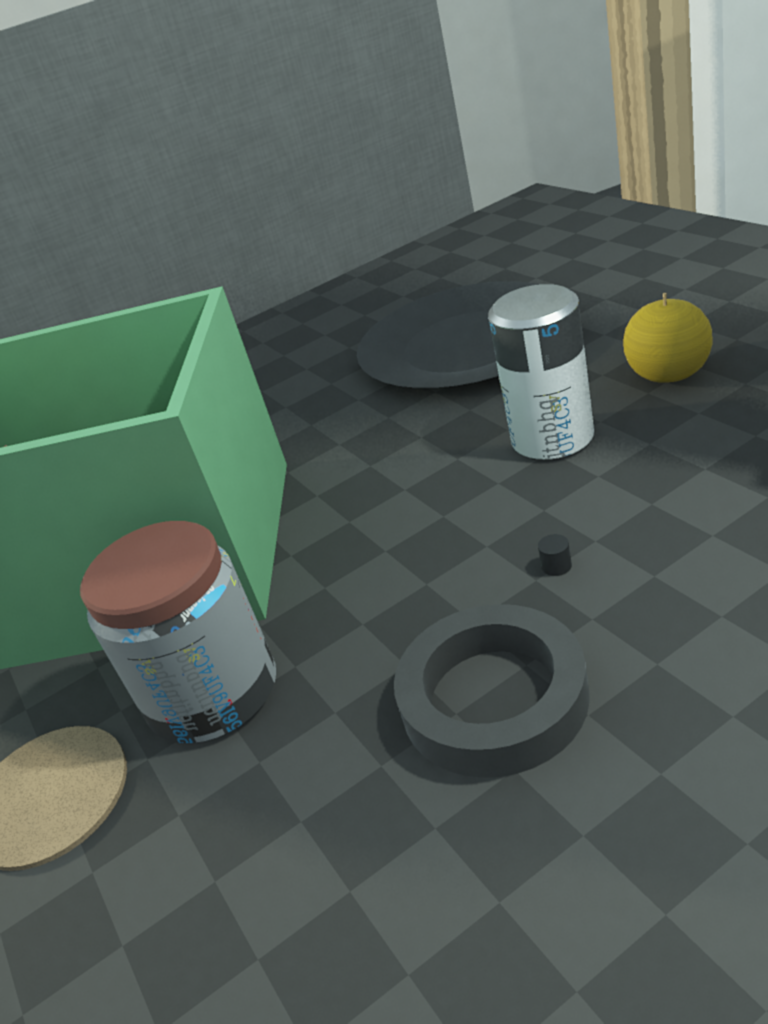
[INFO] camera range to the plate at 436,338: 92.1cm
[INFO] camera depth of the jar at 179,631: 50.3cm
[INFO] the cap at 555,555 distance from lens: 59.2cm
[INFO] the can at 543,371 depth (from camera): 65.8cm
